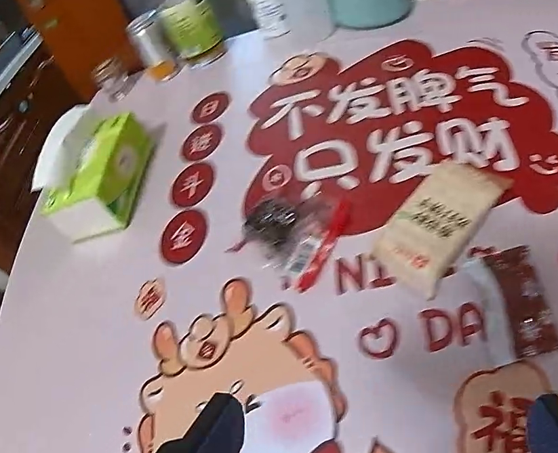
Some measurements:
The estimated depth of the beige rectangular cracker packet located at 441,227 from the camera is 30.3 centimetres.
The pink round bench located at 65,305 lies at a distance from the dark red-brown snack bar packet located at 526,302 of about 45.1 centimetres.
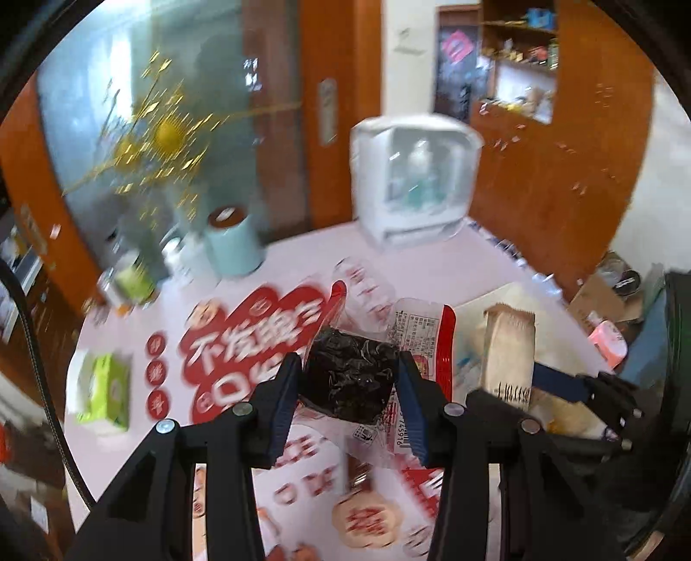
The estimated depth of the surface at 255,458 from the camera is 6.2 centimetres.
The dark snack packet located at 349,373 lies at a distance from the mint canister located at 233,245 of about 47.7 centimetres.
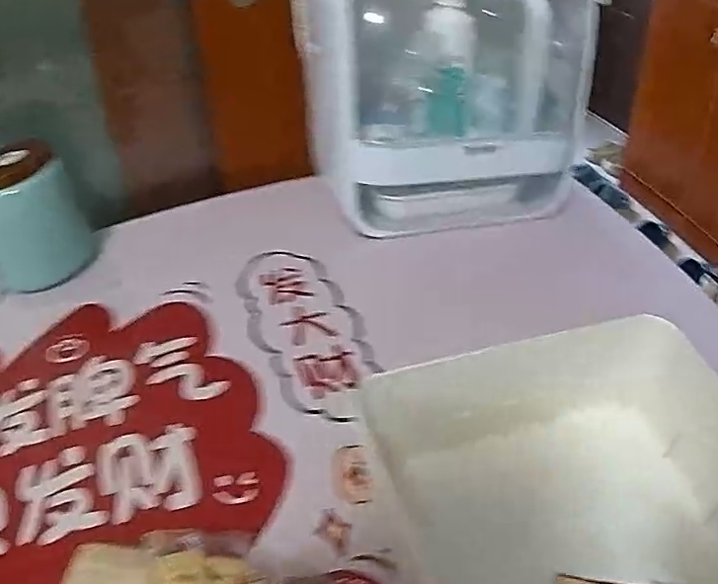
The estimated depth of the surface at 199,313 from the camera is 53.4 centimetres.
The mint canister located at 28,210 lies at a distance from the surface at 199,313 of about 20.0 centimetres.
